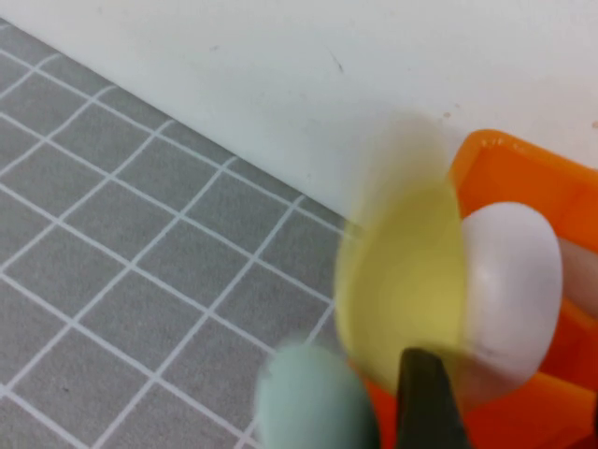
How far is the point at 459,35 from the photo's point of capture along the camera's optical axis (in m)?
0.25

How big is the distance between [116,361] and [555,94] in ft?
0.79

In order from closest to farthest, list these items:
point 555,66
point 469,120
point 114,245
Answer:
point 555,66 < point 469,120 < point 114,245

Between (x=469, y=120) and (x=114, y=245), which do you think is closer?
(x=469, y=120)

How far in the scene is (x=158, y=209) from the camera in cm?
34.8

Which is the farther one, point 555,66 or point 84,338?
point 84,338

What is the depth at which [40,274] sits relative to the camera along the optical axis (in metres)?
0.31

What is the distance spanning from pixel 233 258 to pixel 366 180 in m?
0.09

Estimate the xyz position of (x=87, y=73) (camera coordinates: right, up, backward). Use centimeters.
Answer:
(-15.2, 11.8, -41.5)

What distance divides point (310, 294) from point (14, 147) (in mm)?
212

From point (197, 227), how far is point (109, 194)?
5.9 centimetres

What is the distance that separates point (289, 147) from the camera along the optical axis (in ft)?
1.18

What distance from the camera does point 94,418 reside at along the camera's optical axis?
0.885 feet

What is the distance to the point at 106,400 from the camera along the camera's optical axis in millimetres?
275

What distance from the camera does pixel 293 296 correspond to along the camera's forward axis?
322 millimetres

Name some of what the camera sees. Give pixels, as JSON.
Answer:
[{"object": "white spoon", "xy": [514, 282]}, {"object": "holder", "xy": [528, 179]}, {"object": "teal spoon", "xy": [308, 403]}]

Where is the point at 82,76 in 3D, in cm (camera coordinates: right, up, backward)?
(-15.5, 11.6, -41.2)

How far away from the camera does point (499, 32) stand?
0.798 feet
